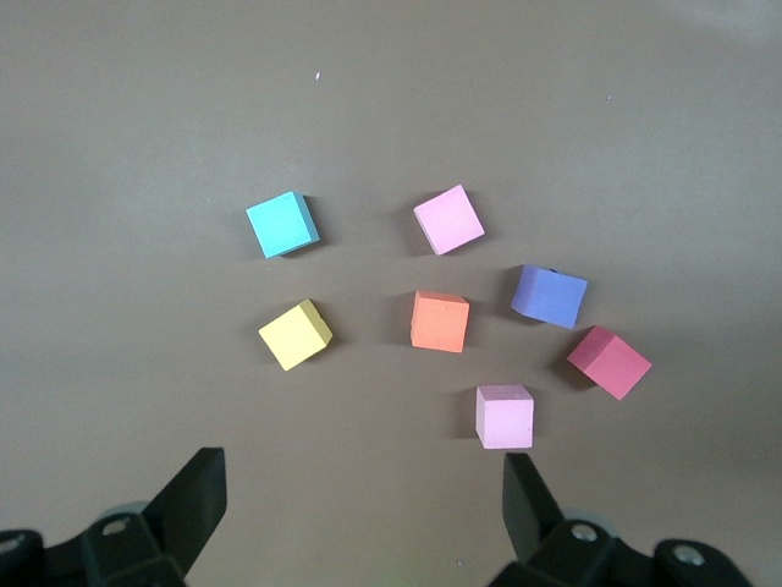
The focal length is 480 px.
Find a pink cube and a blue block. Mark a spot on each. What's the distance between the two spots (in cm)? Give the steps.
Pink cube: pixel (504, 406), depth ≈ 57.8 cm
Blue block: pixel (281, 220), depth ≈ 54.6 cm
Offset across the image ≈ 34.4 cm
Depth offset = 57.8 − 54.6 = 3.2 cm
Distance = √(offset across the image² + depth offset²) = √(34.4² + 3.2²) = 34.5 cm
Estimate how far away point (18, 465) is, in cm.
65.0
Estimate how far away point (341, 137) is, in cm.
59.1
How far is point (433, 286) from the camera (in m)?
0.62
